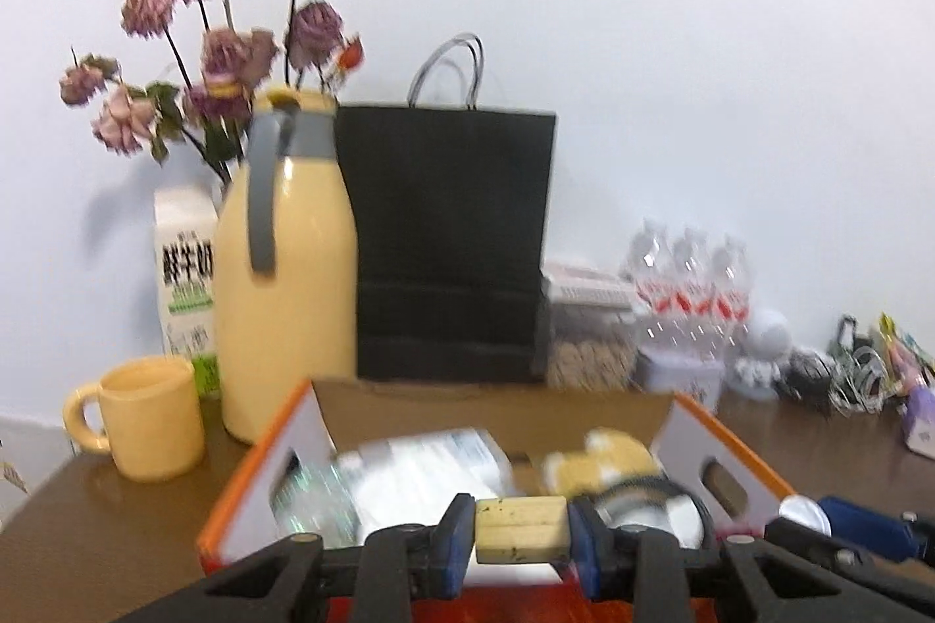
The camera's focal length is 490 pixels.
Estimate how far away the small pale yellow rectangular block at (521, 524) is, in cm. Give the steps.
Physical size ≈ 1.8 cm
Edge pixels: (520, 498), (523, 563)
Size in pixels = √((523 - 520)² + (563 - 498)²) = 65 px
Distance from the camera = focal length × physical size / size in pixels = 490 × 1.8 / 65 = 13.6 cm
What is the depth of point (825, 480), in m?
0.444
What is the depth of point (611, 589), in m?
0.096
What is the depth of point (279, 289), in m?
0.358
